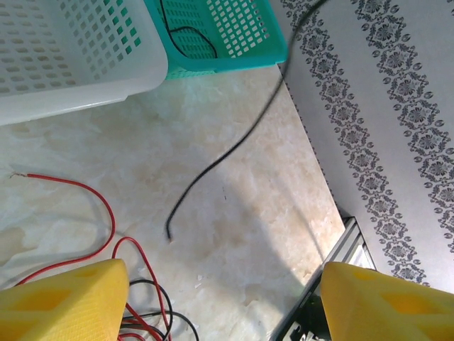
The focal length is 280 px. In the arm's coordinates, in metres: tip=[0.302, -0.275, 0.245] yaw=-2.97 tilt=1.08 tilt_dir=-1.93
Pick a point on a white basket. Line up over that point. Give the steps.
White basket: pixel (73, 55)
Where the gripper would land: (48, 284)
Gap right in the image ≈ -0.034 m, ignoring height (the point only appears right of the landing spot because of the viewpoint)
Gap up in the image ≈ 0.234 m
Image right, in the arm's axes = (cos(yaw), sin(yaw)) = (cos(-2.97), sin(-2.97)) = (-0.985, -0.171)
Image up, in the arm's axes = (-sin(yaw), cos(yaw)) = (0.171, -0.985)
Move = gap right × image right + gap up × image up = -0.034 × (-0.985, -0.171) + 0.234 × (0.171, -0.985) = (0.074, -0.225) m
Target = tip + move = (0.302, -0.275) + (0.074, -0.225) = (0.376, -0.500) m
Length of the move = √(0.074² + (-0.225)²) = 0.237 m
Lined up before moving (within 0.02 m)? 0.237 ≥ 0.02, so no
